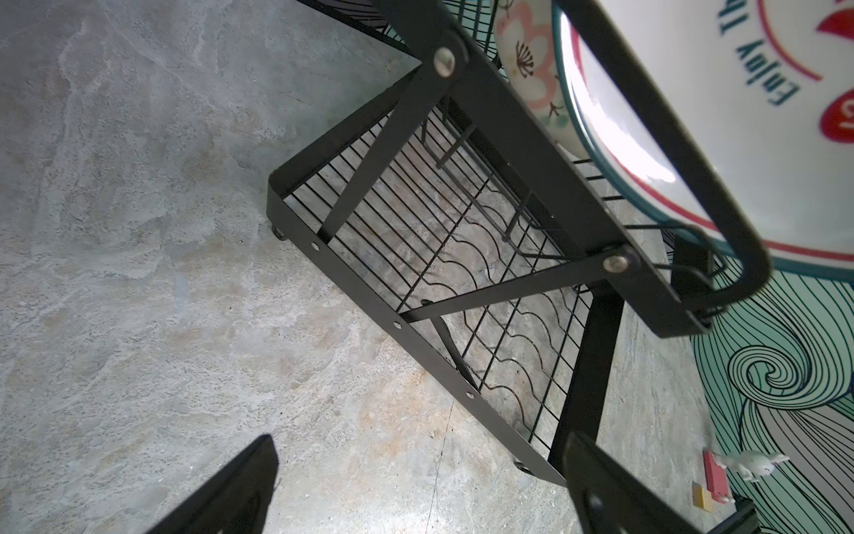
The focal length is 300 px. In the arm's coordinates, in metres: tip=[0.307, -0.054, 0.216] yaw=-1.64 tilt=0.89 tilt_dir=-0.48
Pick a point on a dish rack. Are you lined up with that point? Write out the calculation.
Dish rack: pixel (469, 238)
Where the gripper would land if it went straight down: (313, 406)
Error right in the picture ≈ 0.182 m
Error up in the picture ≈ 0.192 m
Picture right, in the arm's axes = (cos(yaw), sin(yaw)) = (cos(-1.64), sin(-1.64)) = (-0.069, -0.998)
Picture up, in the arm's axes = (-sin(yaw), cos(yaw)) = (0.998, -0.069)
Move = error right × picture right + error up × picture up = 0.182 × (-0.069, -0.998) + 0.192 × (0.998, -0.069) = (0.179, -0.195) m
Target = tip + move = (0.307, -0.054) + (0.179, -0.195) = (0.486, -0.249) m
Distance to move = √(0.179² + (-0.195)²) = 0.265 m
Lined up (within 0.02 m)? 0.265 ≥ 0.02, so no
